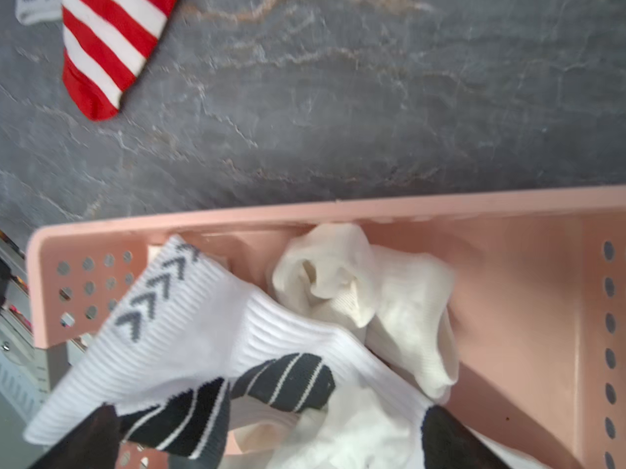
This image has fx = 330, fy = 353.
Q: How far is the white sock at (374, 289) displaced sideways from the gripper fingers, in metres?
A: right by 0.048 metres
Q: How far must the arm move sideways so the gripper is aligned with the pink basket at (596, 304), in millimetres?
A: right by 151 millimetres
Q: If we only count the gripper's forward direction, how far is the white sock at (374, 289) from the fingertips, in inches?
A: 2.5 inches
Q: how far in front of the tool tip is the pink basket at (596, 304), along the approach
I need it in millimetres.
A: 63 millimetres
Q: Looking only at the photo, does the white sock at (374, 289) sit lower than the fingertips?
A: no
